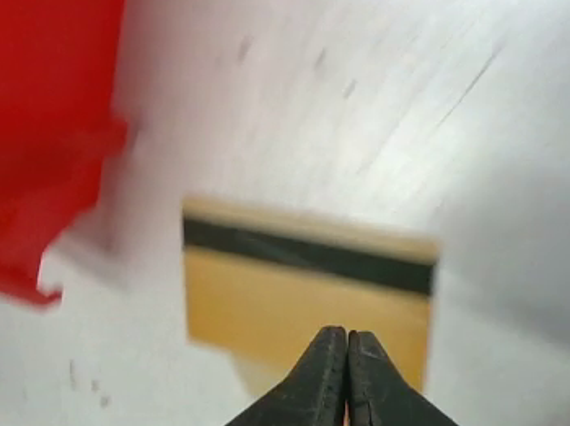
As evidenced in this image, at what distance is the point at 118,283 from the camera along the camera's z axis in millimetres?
238

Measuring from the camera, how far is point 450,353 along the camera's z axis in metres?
0.184

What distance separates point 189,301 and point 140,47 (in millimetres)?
83

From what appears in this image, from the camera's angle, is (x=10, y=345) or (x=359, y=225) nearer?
(x=359, y=225)

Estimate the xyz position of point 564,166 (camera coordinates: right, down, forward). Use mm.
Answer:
(70, -12, 155)

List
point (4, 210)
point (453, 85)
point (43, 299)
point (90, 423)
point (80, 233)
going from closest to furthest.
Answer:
1. point (453, 85)
2. point (4, 210)
3. point (43, 299)
4. point (80, 233)
5. point (90, 423)

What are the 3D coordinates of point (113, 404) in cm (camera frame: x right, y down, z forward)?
(-6.8, 7.7, 26.0)

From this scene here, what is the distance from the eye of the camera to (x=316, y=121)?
18.3 centimetres

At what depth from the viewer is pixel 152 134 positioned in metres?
0.211

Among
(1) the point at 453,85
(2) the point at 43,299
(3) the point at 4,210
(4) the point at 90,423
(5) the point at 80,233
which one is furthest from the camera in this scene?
(4) the point at 90,423

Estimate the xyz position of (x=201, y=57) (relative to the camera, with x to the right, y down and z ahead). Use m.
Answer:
(-0.024, -0.045, 0.195)

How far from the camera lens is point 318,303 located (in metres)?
0.200

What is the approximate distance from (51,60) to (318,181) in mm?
78

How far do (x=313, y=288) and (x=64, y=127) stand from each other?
0.086 metres

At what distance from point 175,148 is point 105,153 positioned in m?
0.021

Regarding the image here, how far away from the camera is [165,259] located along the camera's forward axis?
0.224 meters

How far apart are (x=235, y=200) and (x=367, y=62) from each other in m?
0.061

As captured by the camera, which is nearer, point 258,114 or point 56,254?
point 258,114

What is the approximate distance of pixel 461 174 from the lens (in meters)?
0.168

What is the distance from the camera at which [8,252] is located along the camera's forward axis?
19.5 cm

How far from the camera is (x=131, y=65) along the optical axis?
0.207 meters

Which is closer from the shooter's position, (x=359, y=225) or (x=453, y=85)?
(x=453, y=85)

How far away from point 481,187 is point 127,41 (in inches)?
4.55
